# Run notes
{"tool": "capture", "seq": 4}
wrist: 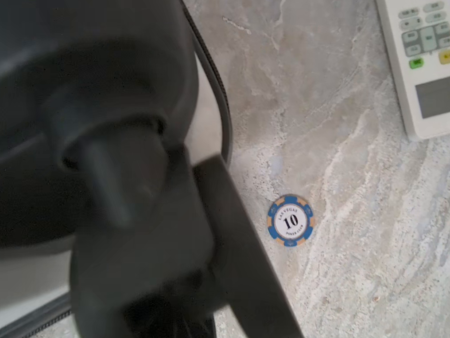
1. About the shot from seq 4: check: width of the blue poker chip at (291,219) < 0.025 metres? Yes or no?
No.
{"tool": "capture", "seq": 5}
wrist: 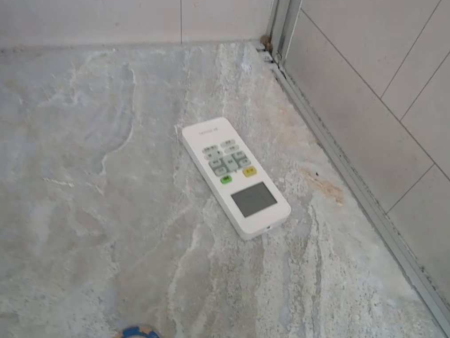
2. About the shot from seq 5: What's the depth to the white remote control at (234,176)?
0.293 metres.
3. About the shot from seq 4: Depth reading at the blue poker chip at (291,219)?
0.256 metres.
